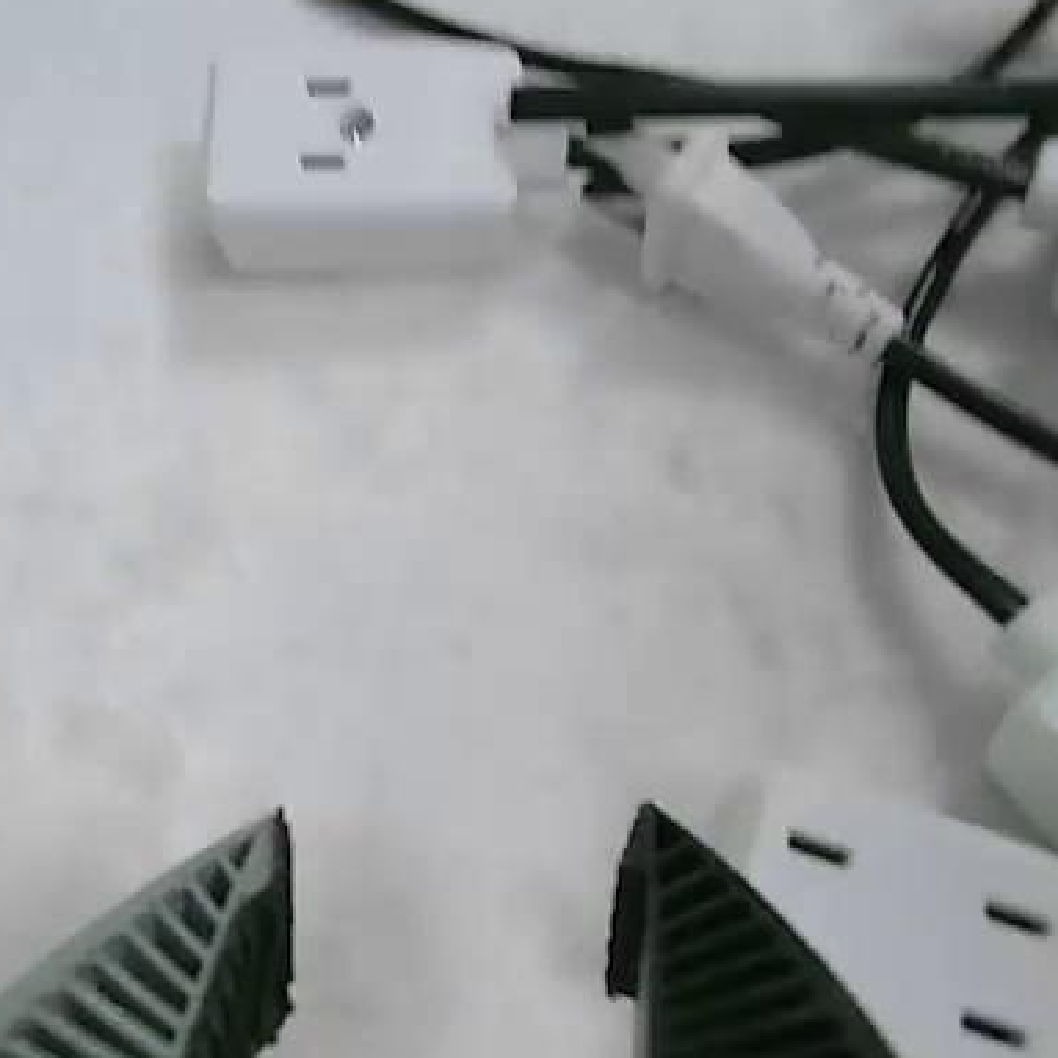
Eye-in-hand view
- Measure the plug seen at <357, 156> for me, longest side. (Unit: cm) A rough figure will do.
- Roughly 6 centimetres
